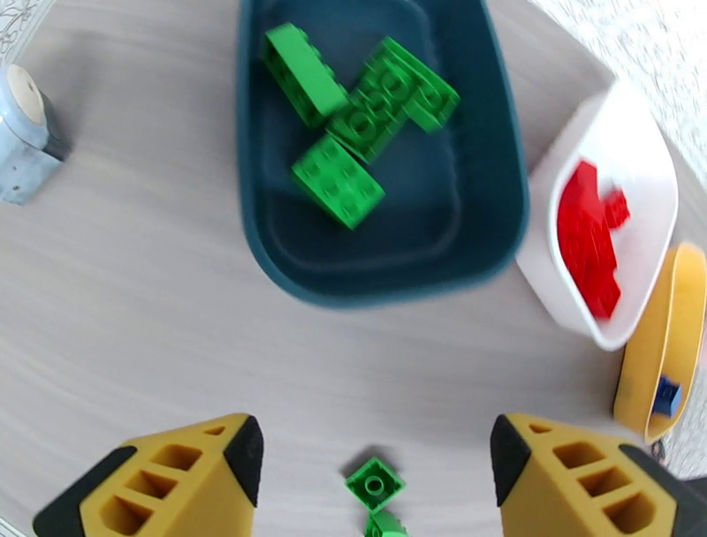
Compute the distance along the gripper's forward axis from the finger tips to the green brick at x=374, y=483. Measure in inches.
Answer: 2.9 in
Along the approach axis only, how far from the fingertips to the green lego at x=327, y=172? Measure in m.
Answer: 0.150 m
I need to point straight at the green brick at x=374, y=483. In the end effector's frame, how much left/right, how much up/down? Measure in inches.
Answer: 0.2 in right / 6.5 in down
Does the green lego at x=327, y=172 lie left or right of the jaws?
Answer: Left
